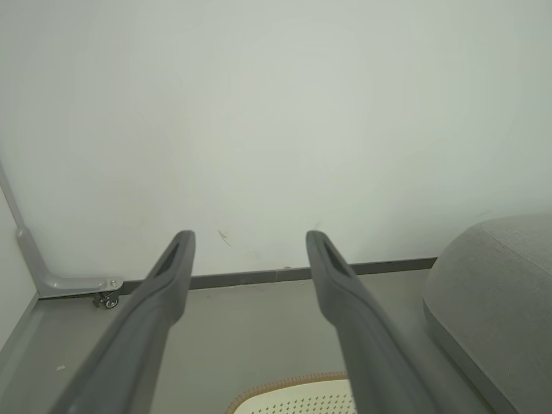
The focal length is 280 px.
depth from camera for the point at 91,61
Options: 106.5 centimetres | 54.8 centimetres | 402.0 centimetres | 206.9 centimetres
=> 54.8 centimetres
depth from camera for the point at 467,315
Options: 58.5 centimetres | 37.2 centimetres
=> 58.5 centimetres
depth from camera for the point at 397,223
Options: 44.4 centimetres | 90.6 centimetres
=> 90.6 centimetres
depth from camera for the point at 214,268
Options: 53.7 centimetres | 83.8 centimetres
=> 83.8 centimetres
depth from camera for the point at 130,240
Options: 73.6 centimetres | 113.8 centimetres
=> 73.6 centimetres
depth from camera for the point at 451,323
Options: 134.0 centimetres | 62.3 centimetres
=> 62.3 centimetres
